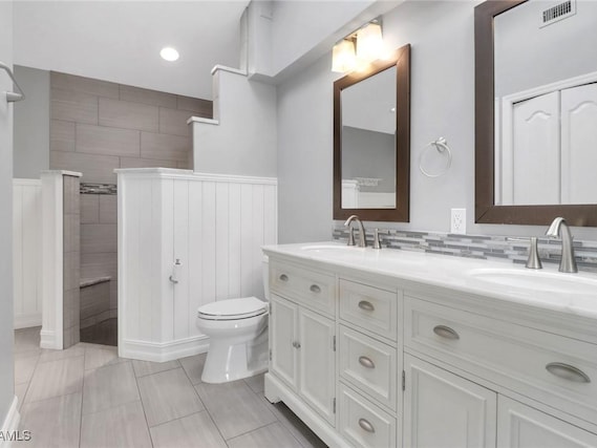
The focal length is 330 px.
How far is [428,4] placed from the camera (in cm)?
164

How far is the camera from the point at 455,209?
153 cm

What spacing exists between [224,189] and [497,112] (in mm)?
1922

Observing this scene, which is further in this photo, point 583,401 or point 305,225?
point 305,225

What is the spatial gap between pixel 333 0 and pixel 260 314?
199cm

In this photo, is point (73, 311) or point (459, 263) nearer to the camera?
point (459, 263)

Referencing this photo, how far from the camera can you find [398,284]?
3.59 ft

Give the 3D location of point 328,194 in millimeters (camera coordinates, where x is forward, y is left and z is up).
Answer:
(2329, -211, 206)

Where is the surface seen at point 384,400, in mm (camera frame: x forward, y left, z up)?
(1158, -297, -610)

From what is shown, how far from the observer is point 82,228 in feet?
10.3

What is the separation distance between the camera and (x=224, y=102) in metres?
2.66

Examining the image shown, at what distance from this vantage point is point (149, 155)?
138 inches

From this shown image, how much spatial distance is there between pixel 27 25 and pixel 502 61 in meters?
3.31

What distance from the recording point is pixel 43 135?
3019 mm

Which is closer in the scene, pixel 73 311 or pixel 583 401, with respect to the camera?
pixel 583 401

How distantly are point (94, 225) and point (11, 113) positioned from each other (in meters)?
1.87

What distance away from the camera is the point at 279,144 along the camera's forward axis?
9.46 feet

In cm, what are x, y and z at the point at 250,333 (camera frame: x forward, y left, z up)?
(215, 31, -71)

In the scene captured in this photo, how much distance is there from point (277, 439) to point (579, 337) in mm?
1360

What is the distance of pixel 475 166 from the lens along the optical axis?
1429 millimetres

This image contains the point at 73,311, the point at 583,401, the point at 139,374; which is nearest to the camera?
the point at 583,401

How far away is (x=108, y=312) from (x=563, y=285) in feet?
11.8

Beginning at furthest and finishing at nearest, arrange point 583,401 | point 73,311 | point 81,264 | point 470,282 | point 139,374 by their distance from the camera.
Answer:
point 81,264 > point 73,311 > point 139,374 > point 470,282 > point 583,401
